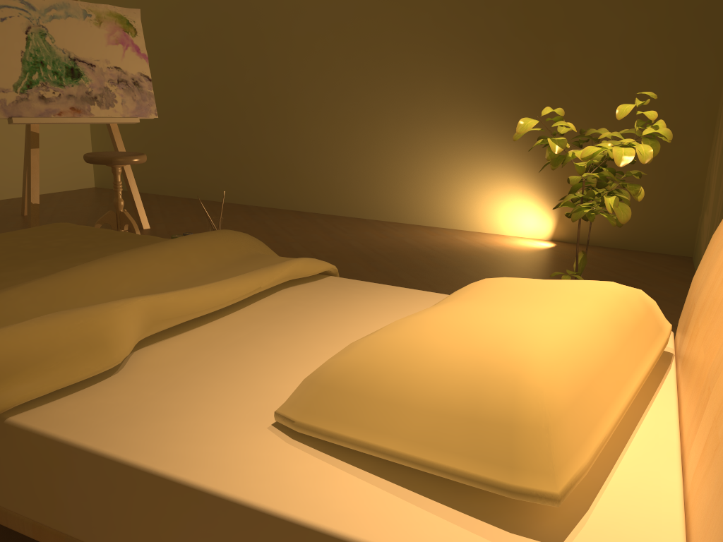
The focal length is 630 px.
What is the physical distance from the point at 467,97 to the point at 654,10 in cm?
125

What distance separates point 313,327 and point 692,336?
798mm

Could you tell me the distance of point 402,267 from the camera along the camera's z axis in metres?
3.54

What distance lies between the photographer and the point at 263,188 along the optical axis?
528cm

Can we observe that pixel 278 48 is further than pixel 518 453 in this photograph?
Yes

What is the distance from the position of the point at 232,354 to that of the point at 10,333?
0.42 metres

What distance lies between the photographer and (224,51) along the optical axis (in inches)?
202

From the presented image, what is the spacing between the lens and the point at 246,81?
5.11m

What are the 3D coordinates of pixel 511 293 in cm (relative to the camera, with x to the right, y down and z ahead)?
(29, 4, 121)

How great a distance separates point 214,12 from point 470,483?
507 cm

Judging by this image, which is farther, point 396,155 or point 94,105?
point 396,155

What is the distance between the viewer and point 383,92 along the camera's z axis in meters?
4.64

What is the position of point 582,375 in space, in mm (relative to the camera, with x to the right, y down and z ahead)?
(324, 153, 920)

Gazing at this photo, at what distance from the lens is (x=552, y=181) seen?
4279mm

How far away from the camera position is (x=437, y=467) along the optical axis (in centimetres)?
84

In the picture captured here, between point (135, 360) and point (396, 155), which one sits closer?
point (135, 360)

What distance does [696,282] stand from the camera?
1.40m

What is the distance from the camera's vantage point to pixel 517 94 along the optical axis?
4249mm

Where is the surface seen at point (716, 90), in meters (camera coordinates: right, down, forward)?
(2.13, -1.08, 3.76)

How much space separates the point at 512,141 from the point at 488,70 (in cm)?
51

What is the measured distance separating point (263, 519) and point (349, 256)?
294cm

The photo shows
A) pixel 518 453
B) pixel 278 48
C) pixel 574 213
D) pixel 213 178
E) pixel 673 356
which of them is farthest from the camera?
pixel 213 178

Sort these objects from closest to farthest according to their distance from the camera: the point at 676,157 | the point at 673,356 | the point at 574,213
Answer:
the point at 673,356 < the point at 574,213 < the point at 676,157
